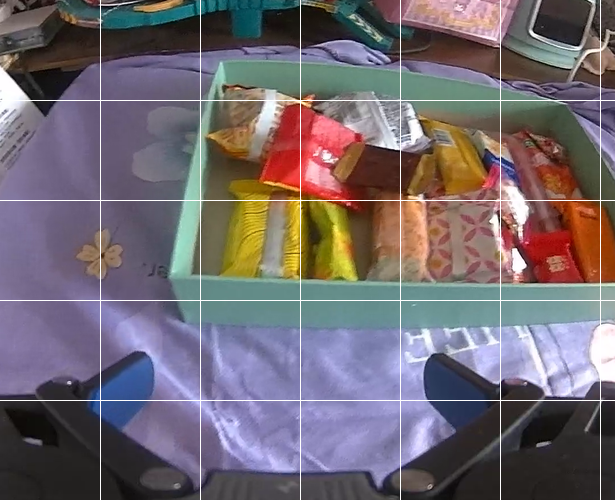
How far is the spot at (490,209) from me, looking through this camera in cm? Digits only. 29.9
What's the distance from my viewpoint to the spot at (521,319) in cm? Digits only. 28.1
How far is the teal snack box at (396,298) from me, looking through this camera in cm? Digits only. 24.6
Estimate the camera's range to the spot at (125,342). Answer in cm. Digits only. 25.0
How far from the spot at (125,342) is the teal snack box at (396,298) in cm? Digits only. 17.2
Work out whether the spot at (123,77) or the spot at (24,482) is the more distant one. spot at (123,77)
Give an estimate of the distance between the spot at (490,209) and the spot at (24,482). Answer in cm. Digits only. 31.7
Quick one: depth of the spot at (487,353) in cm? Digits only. 27.3
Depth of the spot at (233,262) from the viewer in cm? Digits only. 27.7
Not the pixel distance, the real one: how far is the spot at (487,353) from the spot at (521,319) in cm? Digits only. 3.9
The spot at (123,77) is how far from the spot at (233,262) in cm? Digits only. 30.1
